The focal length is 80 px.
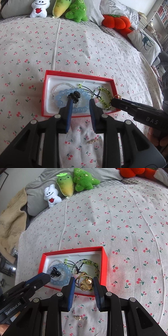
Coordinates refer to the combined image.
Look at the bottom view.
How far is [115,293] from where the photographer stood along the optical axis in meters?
0.140

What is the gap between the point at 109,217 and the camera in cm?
23.6

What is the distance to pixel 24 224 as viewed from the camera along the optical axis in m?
0.609

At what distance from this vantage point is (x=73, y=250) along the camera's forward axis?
17.7cm

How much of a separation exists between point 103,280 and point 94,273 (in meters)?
0.022

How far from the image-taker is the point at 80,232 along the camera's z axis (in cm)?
24.5

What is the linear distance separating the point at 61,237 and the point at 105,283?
22.1 centimetres

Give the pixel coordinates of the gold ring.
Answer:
(85, 282)

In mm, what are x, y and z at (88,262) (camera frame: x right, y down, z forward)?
(10, 22, 162)

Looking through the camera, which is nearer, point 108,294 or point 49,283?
point 108,294

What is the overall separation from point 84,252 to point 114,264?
75 millimetres

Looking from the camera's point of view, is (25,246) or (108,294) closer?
(108,294)

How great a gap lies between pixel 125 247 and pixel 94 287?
0.427 ft

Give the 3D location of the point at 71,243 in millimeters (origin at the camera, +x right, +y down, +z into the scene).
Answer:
(-38, -28, 250)

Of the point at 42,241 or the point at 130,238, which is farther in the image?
the point at 42,241

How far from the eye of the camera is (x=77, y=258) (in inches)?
7.13

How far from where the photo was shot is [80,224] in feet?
0.902

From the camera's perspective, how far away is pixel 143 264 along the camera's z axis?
5.50 inches
